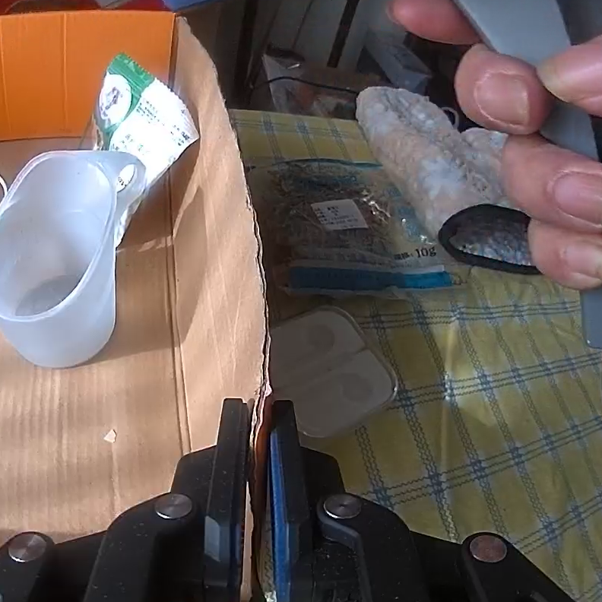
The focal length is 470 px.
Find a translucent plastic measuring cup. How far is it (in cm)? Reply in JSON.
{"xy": [55, 276], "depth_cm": 21.1}
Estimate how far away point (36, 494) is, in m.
0.16
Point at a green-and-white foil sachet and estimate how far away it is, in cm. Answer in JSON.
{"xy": [139, 109], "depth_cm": 22.0}
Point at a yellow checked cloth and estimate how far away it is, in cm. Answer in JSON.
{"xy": [509, 414], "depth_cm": 22.6}
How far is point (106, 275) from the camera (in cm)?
16.5
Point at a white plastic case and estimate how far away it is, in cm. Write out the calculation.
Position in the image: (327, 367)
Edge pixels: (289, 319), (360, 422)
Span in the image = √((360 - 289)² + (422 - 319)²) = 125 px
Real span ≈ 5.8 cm
Distance from the camera = focal length · real span / span in the image = 470 · 5.8 / 125 = 21.8 cm
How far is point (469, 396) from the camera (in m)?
0.23
